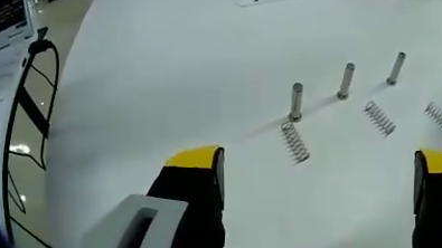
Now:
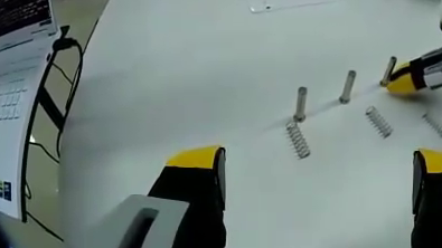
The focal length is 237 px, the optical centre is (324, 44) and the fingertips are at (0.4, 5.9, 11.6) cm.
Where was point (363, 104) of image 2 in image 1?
[362, 99]
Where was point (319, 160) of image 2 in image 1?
[318, 161]
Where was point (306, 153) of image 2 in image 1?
[305, 156]
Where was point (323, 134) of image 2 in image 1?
[322, 134]
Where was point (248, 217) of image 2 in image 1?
[247, 220]
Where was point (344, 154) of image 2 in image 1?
[345, 155]
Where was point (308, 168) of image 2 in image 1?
[306, 170]
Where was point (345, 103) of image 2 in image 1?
[343, 99]
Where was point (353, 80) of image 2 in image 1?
[351, 74]
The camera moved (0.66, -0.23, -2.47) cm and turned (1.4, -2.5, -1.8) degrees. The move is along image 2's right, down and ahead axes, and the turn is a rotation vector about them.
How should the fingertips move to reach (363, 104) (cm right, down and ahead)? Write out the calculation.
In image 1: (362, 99)
Lens distortion: small
Without the rotation = (362, 99) rotated by (-1.4, 2.5, 1.8) degrees = (371, 107)
Disparity in x = 371 - 363 = 8 px, too small to triangulate
Depth ~ 36.6 cm
Right of the camera ~ 6.2 cm
Down from the camera ~ 9.6 cm
Offset = (right, down, depth) - fingertips = (6.2, 9.6, 36.6) - (0.4, 5.9, 11.6) = (5.8, 3.7, 25.0) cm
Between the fingers? no
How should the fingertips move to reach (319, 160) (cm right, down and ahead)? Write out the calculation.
In image 1: (318, 161)
Lens distortion: too large to triangulate
Depth ~ 27.2 cm
Right of the camera ~ -0.6 cm
Down from the camera ~ 14.6 cm
Offset = (right, down, depth) - fingertips = (-0.6, 14.6, 27.2) - (0.4, 5.9, 11.6) = (-1.0, 8.7, 15.6) cm
Between the fingers? no
